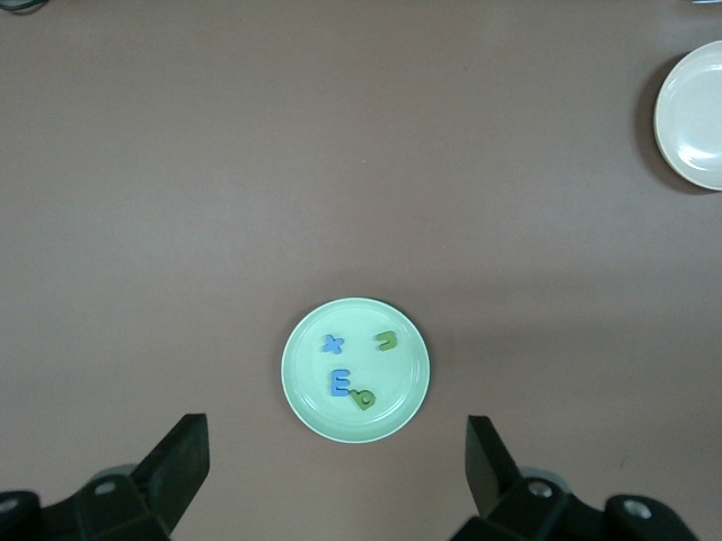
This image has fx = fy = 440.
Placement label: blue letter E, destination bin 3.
Please tell me the depth of the spot at column 451, row 183 as seen from the camera.
Answer:
61 centimetres.
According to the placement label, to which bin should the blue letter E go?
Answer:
Bin 3
Estimate the camera's range to the spot at column 489, row 320.
Answer:
62 centimetres.
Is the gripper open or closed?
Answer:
Open
Does the empty cream plate at column 694, row 114 sit beyond the 40 centimetres mark from the camera?
Answer:
Yes.
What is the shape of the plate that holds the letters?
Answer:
Round
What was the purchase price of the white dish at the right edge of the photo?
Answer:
The price of the white dish cannot be determined from the photo.
